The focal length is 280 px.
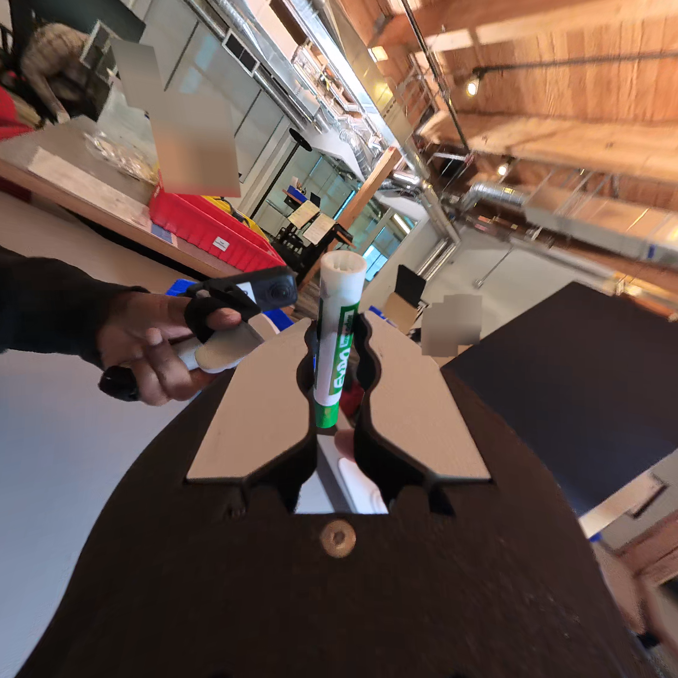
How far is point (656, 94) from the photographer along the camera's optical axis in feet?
7.293

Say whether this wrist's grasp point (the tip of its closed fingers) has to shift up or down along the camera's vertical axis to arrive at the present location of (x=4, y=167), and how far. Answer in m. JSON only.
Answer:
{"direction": "up", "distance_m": 0.310}

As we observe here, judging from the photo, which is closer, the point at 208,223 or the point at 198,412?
the point at 198,412

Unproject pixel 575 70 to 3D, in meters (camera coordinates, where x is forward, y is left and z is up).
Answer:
(2.483, -2.061, 2.344)

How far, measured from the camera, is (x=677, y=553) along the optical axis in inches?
63.32

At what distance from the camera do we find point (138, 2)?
4423 mm

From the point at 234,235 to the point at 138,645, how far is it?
3.135 ft

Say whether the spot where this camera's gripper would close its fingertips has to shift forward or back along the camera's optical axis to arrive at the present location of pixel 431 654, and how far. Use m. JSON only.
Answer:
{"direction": "back", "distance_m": 0.106}

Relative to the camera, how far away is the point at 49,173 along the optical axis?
0.605m

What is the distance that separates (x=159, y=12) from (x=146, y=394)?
755.5 centimetres

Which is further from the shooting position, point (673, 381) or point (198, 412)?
point (673, 381)

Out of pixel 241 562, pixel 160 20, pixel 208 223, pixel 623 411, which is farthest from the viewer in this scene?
pixel 160 20

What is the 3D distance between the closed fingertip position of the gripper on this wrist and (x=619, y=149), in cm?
377.2

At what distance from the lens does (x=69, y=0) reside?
11.441 feet

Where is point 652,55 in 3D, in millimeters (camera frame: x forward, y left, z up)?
(1984, -2184, 1979)

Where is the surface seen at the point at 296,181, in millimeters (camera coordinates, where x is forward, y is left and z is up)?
(3972, 594, 2202)

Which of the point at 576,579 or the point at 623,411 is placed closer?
the point at 576,579

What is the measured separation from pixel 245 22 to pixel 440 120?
3.347 meters

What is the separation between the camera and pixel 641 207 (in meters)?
2.437

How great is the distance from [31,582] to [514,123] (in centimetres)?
461.6

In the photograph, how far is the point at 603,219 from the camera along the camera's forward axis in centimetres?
259.2

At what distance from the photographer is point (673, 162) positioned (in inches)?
87.33

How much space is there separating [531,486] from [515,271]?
551.1 cm

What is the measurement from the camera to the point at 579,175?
126.88 inches

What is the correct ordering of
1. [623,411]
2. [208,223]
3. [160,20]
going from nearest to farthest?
[623,411], [208,223], [160,20]

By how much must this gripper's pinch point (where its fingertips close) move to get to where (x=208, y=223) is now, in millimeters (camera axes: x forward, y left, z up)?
(688, 380, 328)

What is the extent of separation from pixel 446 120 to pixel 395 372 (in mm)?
5135
